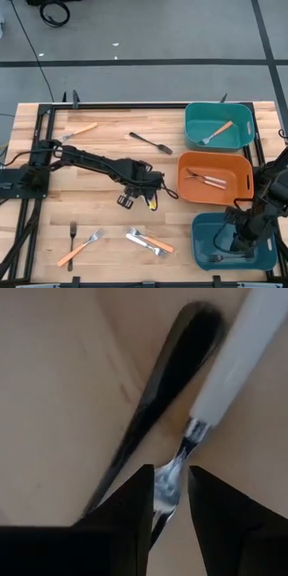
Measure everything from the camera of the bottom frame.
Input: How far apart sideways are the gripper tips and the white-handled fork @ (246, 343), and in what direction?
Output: right by 2.9 centimeters
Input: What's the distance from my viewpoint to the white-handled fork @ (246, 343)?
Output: 10.7 centimeters
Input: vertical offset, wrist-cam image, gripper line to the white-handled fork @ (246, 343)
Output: up by 5.4 centimeters
